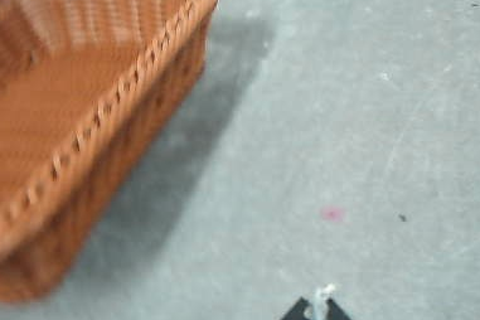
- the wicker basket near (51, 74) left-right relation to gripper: left
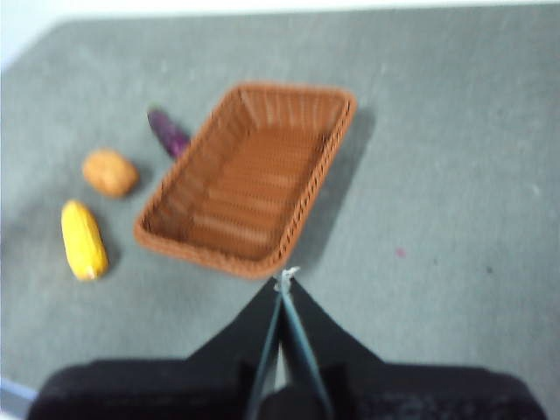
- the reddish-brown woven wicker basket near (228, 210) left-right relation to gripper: left
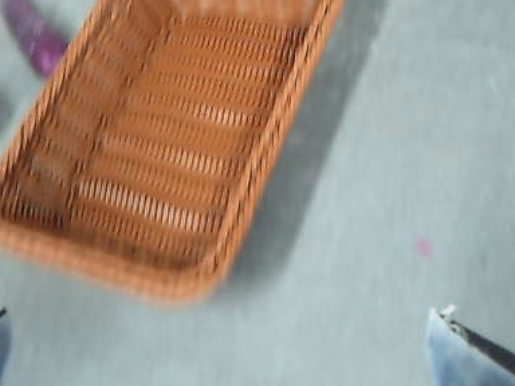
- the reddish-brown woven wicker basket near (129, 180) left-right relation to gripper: left
